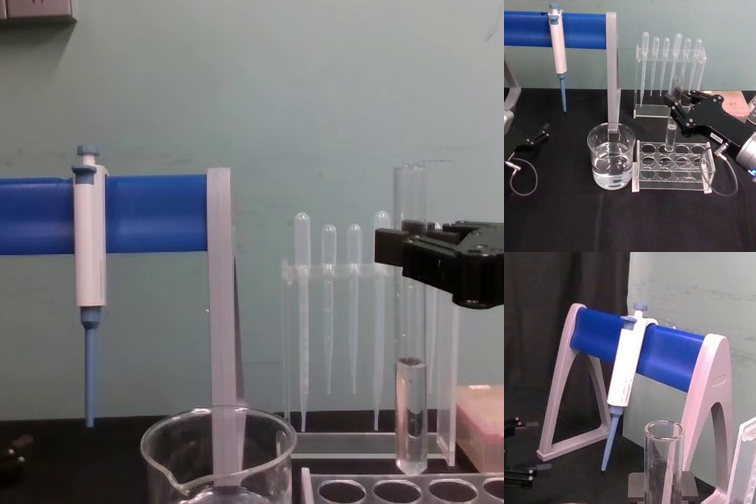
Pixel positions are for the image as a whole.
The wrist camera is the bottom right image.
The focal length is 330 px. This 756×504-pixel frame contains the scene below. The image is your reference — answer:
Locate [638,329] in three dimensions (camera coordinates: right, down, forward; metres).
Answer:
(0.011, -0.062, 0.424)

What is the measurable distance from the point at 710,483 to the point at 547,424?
558 mm

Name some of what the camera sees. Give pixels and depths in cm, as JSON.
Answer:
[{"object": "tube", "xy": [663, 468], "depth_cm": 13.6}]

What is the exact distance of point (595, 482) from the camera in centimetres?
55.7

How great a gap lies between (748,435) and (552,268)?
27.10 inches

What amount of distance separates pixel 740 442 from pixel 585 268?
683 millimetres

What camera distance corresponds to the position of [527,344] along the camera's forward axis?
0.892 metres

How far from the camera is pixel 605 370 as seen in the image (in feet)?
3.362

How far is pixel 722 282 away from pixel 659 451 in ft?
2.371

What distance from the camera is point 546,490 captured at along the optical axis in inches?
20.88

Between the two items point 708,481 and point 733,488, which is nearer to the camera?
point 733,488

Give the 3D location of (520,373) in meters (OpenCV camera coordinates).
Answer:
(-0.300, -0.014, 0.915)

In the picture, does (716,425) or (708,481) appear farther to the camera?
(708,481)

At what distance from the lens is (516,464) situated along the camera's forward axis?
1.933 feet

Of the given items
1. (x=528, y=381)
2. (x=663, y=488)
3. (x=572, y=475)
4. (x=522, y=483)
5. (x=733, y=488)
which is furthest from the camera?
(x=528, y=381)

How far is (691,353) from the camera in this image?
1.283 ft

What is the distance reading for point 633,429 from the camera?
1143 mm

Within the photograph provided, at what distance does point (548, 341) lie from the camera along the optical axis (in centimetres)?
91.1
